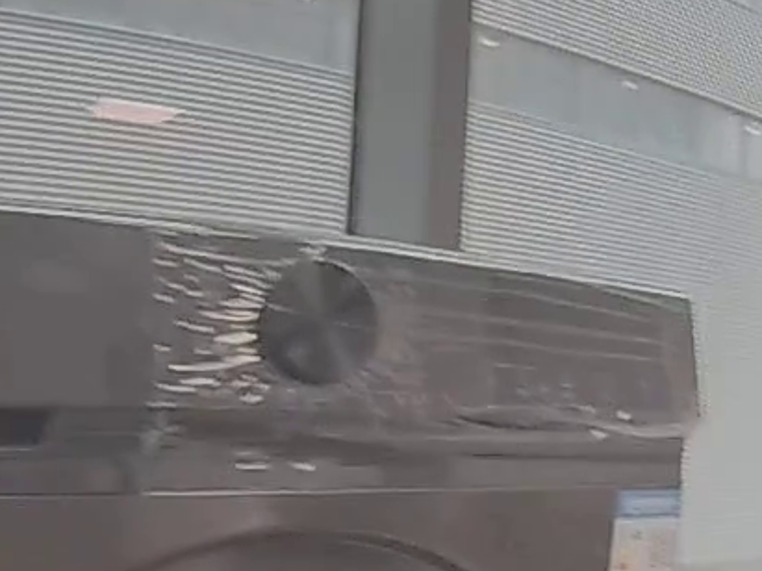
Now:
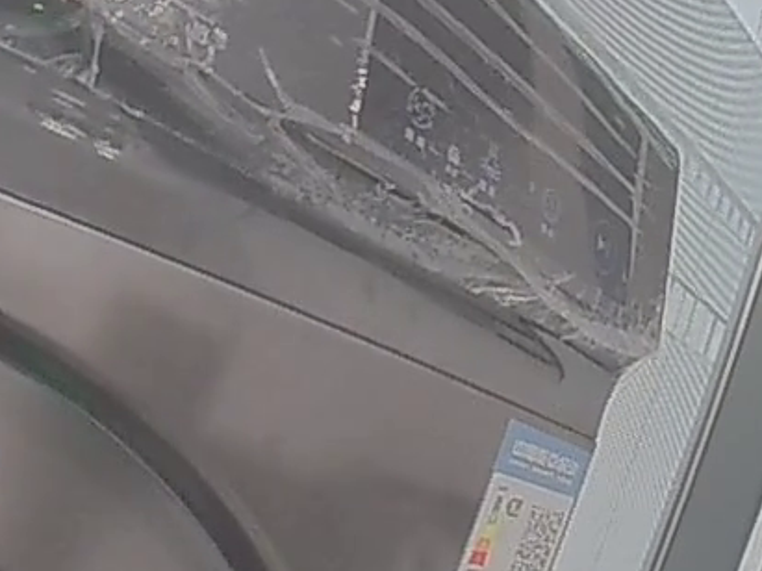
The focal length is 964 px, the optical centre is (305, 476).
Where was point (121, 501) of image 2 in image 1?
out of view
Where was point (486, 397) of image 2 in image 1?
[600, 488]
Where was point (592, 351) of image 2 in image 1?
[653, 442]
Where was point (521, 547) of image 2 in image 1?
[651, 554]
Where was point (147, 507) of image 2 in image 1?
out of view
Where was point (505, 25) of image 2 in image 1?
[554, 304]
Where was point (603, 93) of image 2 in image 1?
[626, 300]
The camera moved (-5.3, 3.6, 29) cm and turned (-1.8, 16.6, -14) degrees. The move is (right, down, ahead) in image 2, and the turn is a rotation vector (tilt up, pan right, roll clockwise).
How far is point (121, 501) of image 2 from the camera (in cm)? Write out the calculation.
In image 1: out of view, so can't triangulate
Depth ≈ 23.0 cm
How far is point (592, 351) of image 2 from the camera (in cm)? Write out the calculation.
In image 1: (653, 442)
Lens distortion: too large to triangulate
Depth ≈ 33.5 cm
